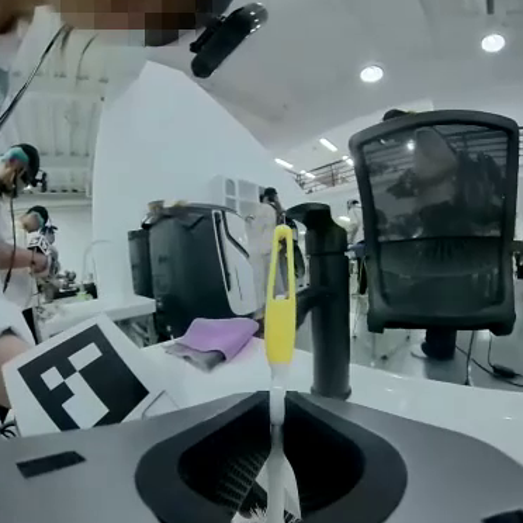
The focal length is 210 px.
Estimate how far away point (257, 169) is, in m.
3.369
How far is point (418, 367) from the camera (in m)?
1.021
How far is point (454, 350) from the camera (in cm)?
104.5
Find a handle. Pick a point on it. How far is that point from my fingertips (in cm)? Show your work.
Where the fingertips would meet: pixel (271, 387), depth: about 10.7 cm
Handle: pixel (279, 308), depth: about 11.3 cm
Forward = object depth - fingertip depth = 11.3 - 10.7 = 0.6 cm
Right of the fingertips: about 0.4 cm
Down from the fingertips: about -4.2 cm
Distance = sqrt(forward^2 + right^2 + down^2) = sqrt(0.6^2 + 0.4^2 + (-4.2)^2) = 4.3 cm
